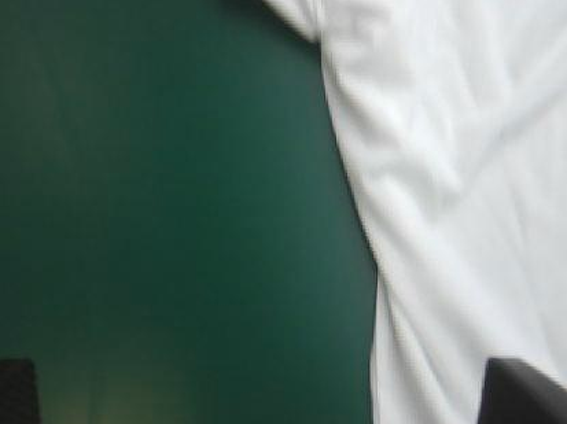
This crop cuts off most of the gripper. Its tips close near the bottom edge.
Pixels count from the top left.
- wrist-cam end effector alignment to the T-shirt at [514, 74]: 14cm to the right and 2cm up
- the T-shirt range from camera: 37cm
